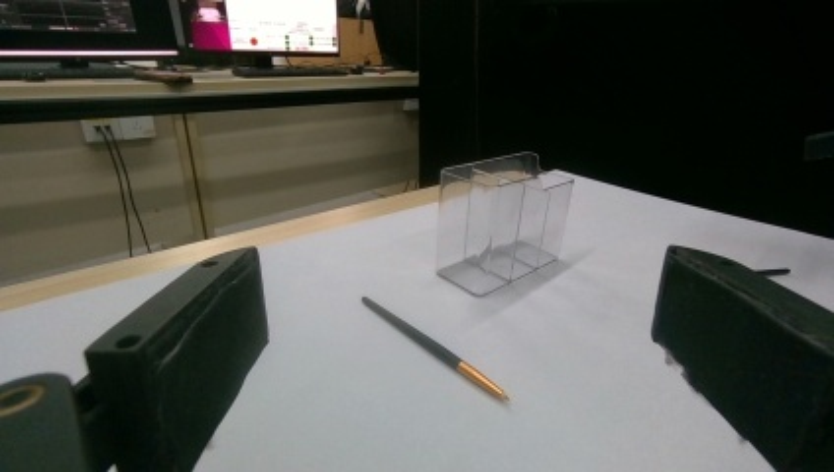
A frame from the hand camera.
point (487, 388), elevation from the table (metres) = 0.000
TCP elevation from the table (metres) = 0.147
